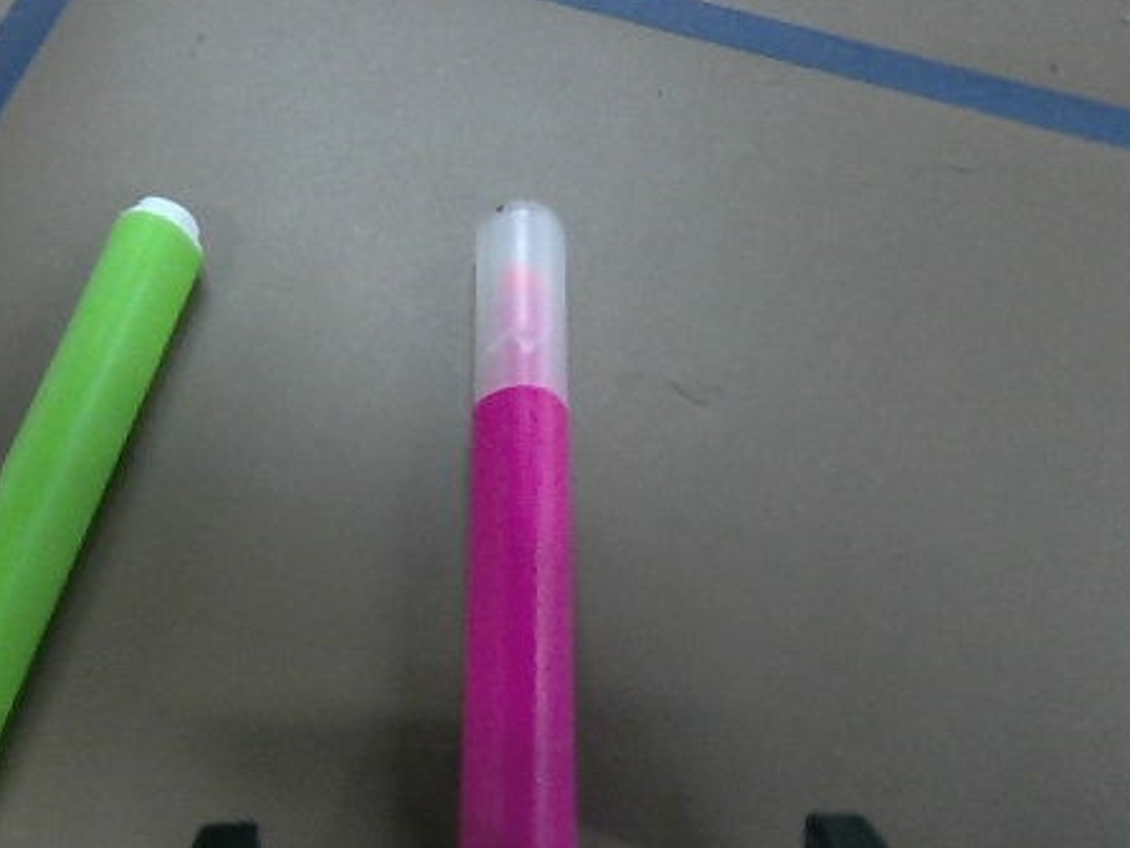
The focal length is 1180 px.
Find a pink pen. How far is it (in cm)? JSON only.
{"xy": [518, 796], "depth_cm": 15.8}
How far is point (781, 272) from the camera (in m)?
0.21
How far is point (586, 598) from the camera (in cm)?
18.5
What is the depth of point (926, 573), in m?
0.19
